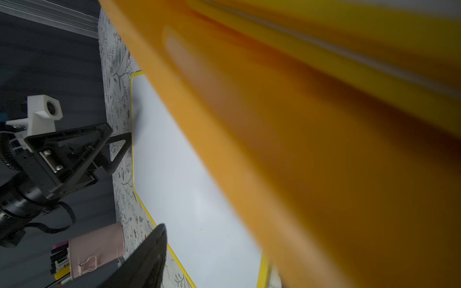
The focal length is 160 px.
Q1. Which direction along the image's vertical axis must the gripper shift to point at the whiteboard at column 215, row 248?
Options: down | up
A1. down

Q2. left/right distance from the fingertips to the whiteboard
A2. left by 0.8 cm

